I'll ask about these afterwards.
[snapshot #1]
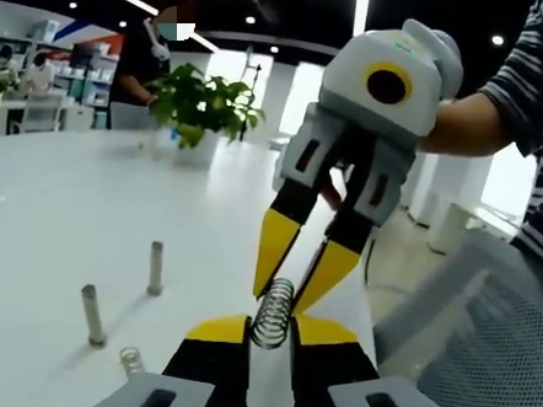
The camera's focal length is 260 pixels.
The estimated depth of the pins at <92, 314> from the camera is 142 mm.
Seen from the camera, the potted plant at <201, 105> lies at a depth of 755 mm.
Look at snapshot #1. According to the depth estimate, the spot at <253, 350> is 202 mm from the camera.
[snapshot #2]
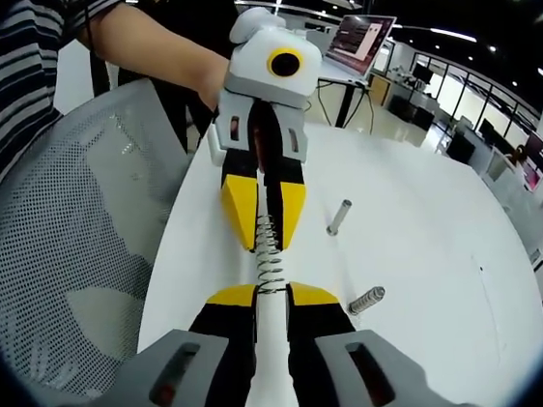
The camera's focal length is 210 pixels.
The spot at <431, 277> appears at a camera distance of 230 mm.
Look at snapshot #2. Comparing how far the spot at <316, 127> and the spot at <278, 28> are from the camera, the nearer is the spot at <278, 28>.
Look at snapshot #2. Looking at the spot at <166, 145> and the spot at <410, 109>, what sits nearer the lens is the spot at <166, 145>.
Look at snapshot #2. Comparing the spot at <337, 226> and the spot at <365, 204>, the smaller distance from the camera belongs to the spot at <337, 226>.
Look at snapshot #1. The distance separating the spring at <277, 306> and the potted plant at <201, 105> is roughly 761 mm.
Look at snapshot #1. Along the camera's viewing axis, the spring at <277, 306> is 123 mm out.
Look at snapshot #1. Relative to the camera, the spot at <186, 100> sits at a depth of 750 mm.
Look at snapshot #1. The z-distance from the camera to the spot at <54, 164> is 474 mm.
